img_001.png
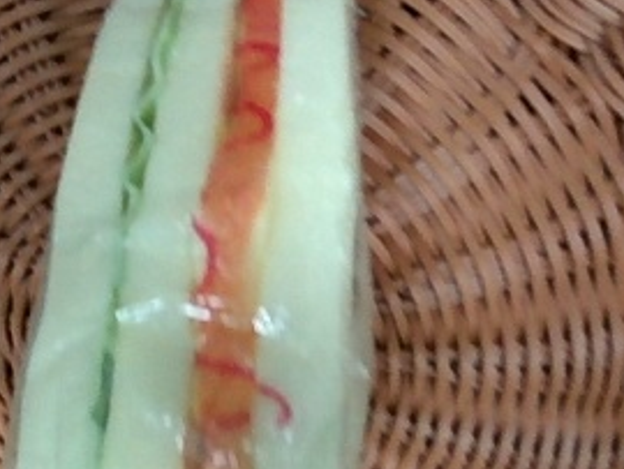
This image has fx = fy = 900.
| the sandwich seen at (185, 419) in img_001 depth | 5.0in |
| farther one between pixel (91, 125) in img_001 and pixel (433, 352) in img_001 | pixel (433, 352) in img_001 |
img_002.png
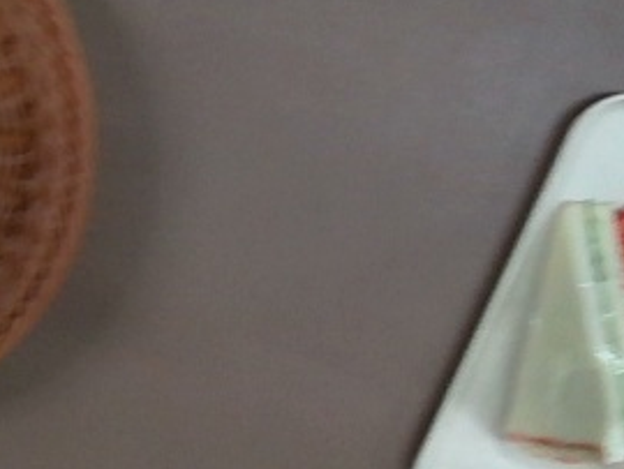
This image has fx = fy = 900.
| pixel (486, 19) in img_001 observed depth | 7.5in |
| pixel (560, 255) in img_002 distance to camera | 19.6in |
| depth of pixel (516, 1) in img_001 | 7.5in |
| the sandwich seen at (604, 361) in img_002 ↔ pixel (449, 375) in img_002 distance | 3.7in |
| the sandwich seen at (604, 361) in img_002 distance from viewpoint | 17.7in |
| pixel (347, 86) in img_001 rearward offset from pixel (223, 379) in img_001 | 1.0in |
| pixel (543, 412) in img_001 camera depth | 8.4in |
